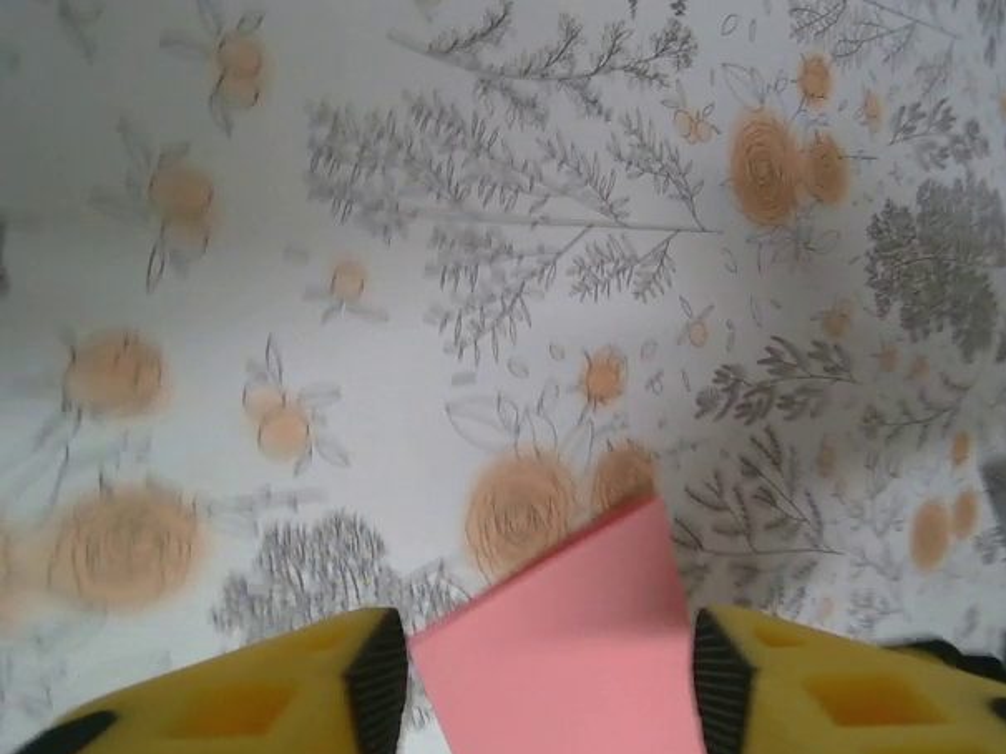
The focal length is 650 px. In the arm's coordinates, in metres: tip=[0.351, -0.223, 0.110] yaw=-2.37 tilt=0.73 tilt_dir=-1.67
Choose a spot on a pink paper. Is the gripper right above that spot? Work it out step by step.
Pink paper: at (558, 688)
Going straight down, the gripper lands at: (344, 528)
Error right in the image ≈ 0.070 m
Error up in the image ≈ -0.063 m
Image right, in the arm's axes = (cos(yaw), sin(yaw)) = (cos(-2.37), sin(-2.37)) = (-0.717, -0.697)
Image up, in the arm's axes = (-sin(yaw), cos(yaw)) = (0.697, -0.717)
Move = error right · image right + error up · image up = 0.070 · (-0.717, -0.697) + (-0.063) · (0.697, -0.717) = (-0.094, -0.004) m
Target = tip + move = (0.351, -0.223) + (-0.094, -0.004) = (0.257, -0.227) m
Distance to move = √((-0.094)² + (-0.004)²) = 0.094 m
Lined up (within 0.02 m)? 0.094 ≥ 0.02, so no
